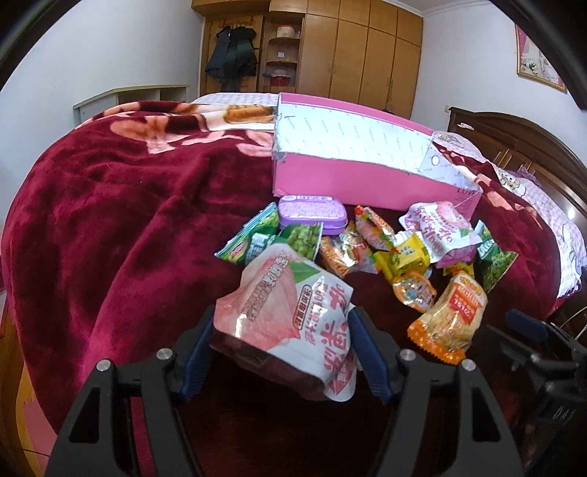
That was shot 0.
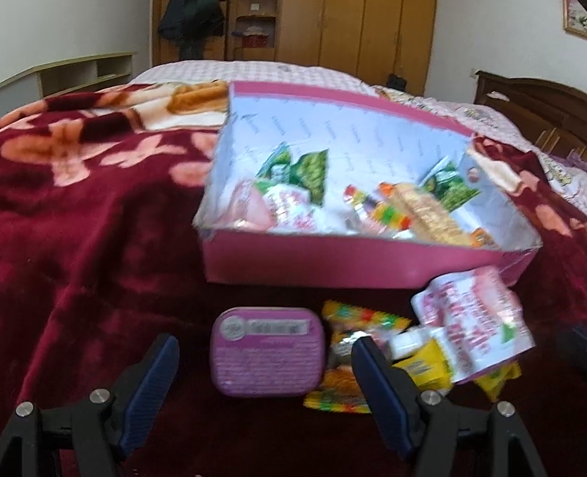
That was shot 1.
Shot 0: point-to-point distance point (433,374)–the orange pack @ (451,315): 7.7 cm
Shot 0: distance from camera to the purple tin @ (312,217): 17.4 cm
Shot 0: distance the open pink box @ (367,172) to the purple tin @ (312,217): 7.1 cm
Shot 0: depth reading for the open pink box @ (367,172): 18.6 cm
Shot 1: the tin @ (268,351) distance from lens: 13.1 cm
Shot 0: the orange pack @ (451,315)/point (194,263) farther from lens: point (194,263)
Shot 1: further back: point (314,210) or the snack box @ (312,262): point (314,210)
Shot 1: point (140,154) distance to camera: 27.5 cm
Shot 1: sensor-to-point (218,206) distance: 17.9 cm
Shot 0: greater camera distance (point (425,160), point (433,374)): point (425,160)
